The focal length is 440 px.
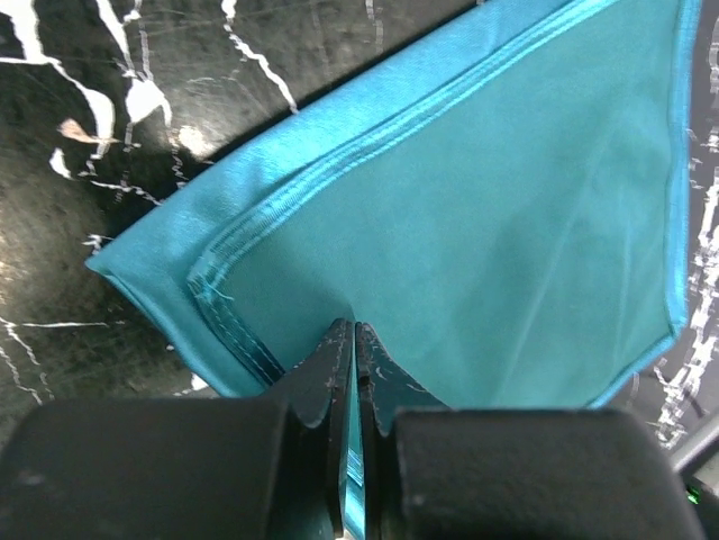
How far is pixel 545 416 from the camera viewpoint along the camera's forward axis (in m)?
0.033

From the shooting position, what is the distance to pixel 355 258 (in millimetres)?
145

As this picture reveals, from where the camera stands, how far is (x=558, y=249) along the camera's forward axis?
196 mm

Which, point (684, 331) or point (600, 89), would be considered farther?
point (684, 331)

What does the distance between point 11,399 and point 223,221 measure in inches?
2.82

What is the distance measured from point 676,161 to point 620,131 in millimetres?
59

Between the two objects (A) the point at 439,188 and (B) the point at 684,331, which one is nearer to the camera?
(A) the point at 439,188

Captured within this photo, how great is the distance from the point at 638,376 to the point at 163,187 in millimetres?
319

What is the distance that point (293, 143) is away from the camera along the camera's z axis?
118mm

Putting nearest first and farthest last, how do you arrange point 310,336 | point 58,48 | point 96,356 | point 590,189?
point 58,48 → point 96,356 → point 310,336 → point 590,189

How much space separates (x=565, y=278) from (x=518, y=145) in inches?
2.98

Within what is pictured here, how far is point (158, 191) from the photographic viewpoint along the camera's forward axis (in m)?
0.113

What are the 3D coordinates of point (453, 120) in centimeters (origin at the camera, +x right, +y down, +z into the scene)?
(3.1, -5.1, 14.6)

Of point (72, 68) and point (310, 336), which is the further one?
point (310, 336)

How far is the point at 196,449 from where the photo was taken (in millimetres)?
31

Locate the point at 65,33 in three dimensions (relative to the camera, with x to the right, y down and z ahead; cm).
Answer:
(-6.3, -5.2, 9.3)

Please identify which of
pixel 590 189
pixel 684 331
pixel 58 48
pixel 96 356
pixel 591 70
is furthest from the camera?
pixel 684 331

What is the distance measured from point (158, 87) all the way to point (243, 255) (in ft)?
0.153

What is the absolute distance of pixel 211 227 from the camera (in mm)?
114

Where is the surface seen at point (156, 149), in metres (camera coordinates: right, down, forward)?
(-0.051, -0.031, 0.109)

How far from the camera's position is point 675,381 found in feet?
1.098

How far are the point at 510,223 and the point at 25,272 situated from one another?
0.526 ft

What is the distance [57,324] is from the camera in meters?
0.112
